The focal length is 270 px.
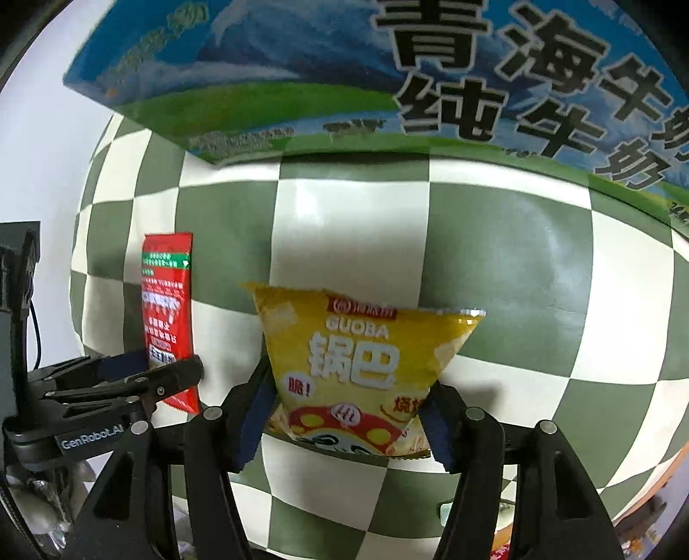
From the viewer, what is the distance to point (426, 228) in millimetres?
100

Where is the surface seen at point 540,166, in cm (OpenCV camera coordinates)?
(8.3, -5.2, 7.9)

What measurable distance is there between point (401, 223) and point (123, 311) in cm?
19.8

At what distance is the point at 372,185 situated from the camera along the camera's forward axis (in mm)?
104

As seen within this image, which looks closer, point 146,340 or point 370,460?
point 370,460

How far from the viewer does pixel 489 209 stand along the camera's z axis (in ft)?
0.298

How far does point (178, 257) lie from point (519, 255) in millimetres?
172

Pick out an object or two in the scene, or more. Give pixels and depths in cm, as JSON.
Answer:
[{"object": "red packet", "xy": [168, 302], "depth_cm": 13.8}, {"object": "yellow Guoba snack bag", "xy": [366, 362], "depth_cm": 8.7}]

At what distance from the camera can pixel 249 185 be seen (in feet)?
0.386

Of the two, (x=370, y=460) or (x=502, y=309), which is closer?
(x=502, y=309)

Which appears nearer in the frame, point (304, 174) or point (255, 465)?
point (304, 174)

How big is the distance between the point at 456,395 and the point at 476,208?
72mm

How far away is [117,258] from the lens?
0.149 m

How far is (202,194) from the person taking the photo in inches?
4.93

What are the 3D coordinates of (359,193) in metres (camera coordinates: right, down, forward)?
(0.008, -0.041, 0.106)

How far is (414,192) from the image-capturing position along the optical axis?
0.100 metres

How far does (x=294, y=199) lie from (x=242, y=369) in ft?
0.287

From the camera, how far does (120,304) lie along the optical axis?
15.1cm
